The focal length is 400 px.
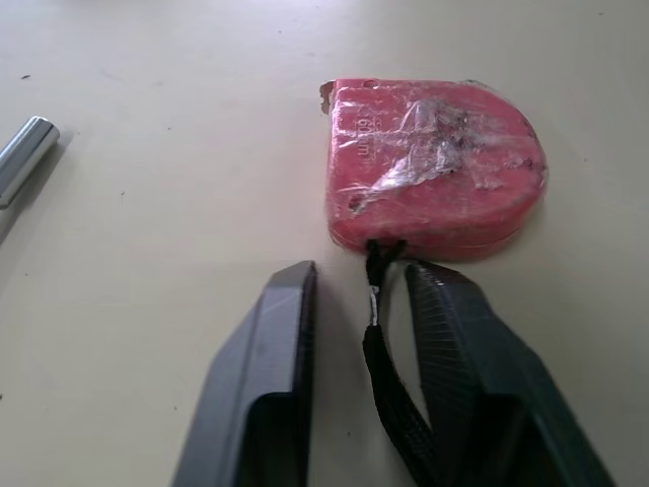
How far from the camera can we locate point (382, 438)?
0.269ft

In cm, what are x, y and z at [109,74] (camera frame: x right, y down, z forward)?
(-8.3, -6.4, 15.0)

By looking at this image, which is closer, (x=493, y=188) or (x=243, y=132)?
(x=493, y=188)

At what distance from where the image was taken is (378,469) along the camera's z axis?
3.10 inches

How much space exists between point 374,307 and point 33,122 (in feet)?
0.403

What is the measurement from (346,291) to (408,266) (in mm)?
17

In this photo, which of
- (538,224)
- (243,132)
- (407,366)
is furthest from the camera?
(243,132)

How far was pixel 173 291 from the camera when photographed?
99 mm

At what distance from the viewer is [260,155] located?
12.5cm

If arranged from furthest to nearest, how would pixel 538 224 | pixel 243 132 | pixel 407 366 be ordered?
1. pixel 243 132
2. pixel 538 224
3. pixel 407 366

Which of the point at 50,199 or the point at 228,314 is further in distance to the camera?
the point at 50,199

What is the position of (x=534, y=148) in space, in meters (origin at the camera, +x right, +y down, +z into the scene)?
(0.054, -0.025, 0.102)

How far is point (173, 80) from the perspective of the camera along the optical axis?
147 mm

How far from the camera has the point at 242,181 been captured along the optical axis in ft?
0.391

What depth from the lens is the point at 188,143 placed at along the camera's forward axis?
0.129 metres

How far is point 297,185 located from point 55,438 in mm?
84

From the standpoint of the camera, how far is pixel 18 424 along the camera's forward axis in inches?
3.26

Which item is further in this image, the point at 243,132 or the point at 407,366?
the point at 243,132

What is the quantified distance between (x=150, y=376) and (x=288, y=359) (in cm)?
4.1

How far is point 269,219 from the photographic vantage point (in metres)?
0.111

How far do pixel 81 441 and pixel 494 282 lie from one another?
100mm

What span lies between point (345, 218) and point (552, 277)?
0.055 m

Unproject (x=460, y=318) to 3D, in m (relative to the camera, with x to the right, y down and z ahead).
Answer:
(0.025, 0.014, 0.073)
